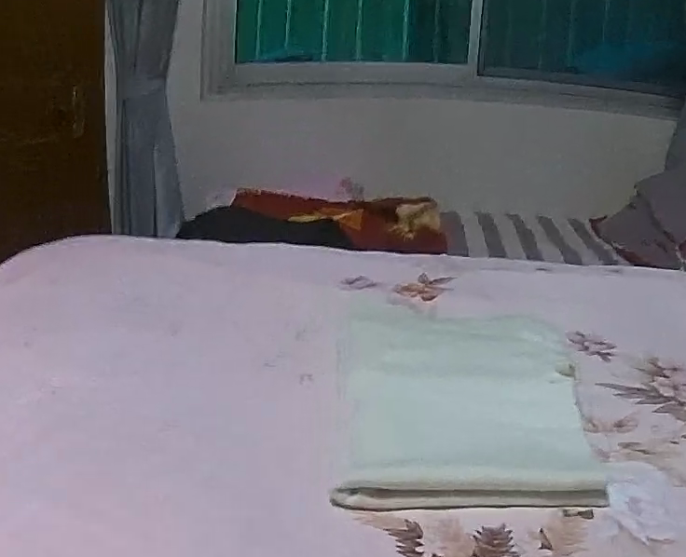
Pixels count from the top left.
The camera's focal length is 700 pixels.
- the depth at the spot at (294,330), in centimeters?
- 66.1 centimeters
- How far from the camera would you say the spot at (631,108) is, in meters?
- 2.102 meters
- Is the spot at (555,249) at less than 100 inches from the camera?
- yes
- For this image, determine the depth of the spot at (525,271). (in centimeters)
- 84.5 centimeters
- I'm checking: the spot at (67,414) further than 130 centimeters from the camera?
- no
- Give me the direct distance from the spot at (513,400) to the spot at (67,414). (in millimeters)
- 343 millimeters
